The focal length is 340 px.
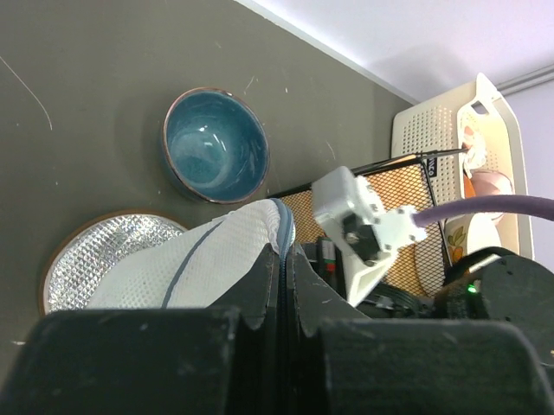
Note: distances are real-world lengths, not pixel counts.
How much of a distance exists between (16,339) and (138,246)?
0.129 m

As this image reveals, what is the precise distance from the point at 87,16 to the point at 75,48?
45 mm

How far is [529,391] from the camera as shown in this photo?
29mm

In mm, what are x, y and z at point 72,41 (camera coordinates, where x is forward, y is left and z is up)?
(365, 229, 182)

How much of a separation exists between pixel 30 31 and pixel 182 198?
0.229m

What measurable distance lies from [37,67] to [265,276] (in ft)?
1.246

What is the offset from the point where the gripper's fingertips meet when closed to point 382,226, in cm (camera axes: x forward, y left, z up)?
(2.3, -5.0, 1.0)

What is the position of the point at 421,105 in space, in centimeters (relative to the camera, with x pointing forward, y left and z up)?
(74.1, -31.0, 22.5)

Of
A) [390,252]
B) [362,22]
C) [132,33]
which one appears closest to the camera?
[390,252]

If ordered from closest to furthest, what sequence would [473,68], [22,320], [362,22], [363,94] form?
1. [22,320]
2. [362,22]
3. [363,94]
4. [473,68]

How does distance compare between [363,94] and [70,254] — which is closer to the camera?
[70,254]

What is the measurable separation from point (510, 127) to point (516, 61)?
0.487 feet

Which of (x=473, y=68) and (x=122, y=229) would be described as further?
(x=473, y=68)

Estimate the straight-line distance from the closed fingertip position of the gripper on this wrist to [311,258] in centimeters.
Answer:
7.6

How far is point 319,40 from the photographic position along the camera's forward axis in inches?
26.13

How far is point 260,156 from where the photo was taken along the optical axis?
44.2 cm

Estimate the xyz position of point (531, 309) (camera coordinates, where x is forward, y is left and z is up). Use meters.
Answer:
(0.164, -0.123, -0.050)

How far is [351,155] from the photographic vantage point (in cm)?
67.2

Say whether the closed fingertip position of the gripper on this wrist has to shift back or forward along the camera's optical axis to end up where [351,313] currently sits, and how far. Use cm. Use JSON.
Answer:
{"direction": "back", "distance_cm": 7.2}

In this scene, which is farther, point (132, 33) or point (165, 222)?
point (132, 33)

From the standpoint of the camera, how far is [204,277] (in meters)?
0.187

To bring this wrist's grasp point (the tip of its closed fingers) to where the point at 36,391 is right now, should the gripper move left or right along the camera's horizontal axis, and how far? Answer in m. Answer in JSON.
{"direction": "left", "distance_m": 0.022}

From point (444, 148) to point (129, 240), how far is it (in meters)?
0.588

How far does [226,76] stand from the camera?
1.631ft

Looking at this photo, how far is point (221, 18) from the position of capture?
0.507 m

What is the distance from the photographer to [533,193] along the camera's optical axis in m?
0.798

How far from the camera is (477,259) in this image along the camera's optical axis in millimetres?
189
